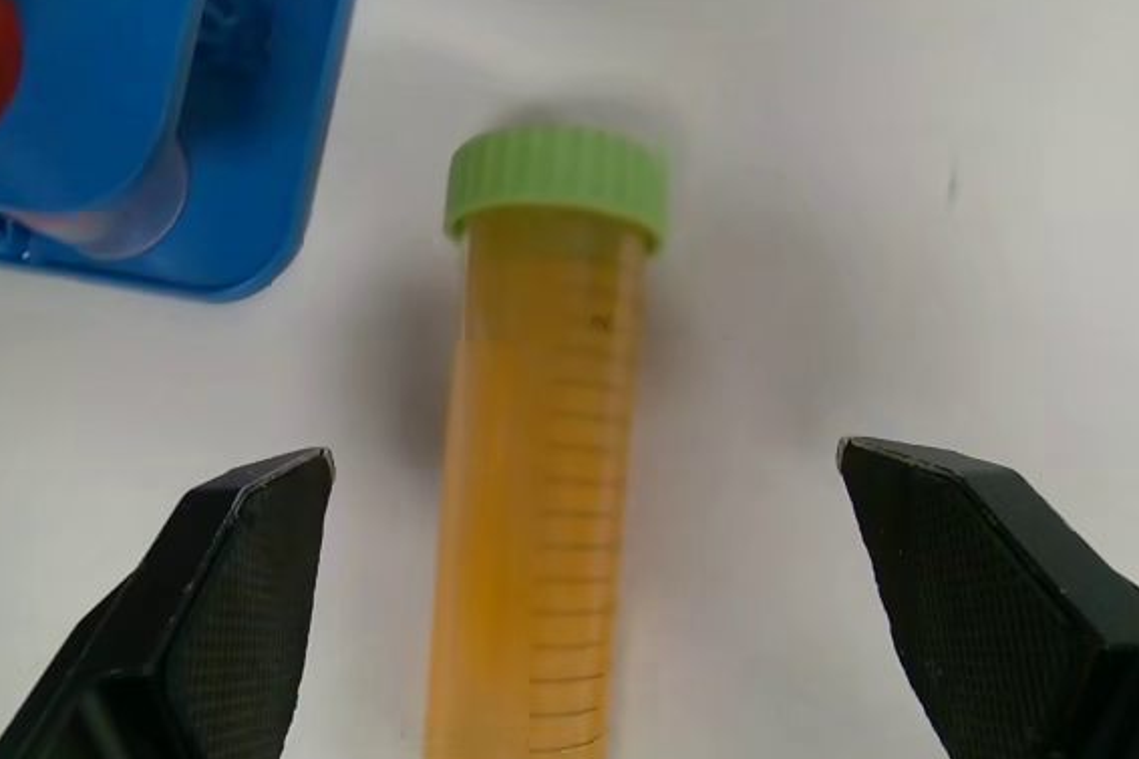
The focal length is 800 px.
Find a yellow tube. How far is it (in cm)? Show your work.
Position in the image: (542, 558)
Opposite edges: (445, 456), (625, 476)
Size in the image = sqrt((625 - 445)^2 + (476 - 456)^2) = 181 px
Actual size: about 2.7 cm
Distance from the camera = focal length * actual size / size in the image = 800 * 2.7 / 181 = 11.9 cm
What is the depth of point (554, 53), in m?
0.142
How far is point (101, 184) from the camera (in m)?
0.104
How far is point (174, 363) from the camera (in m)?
0.147
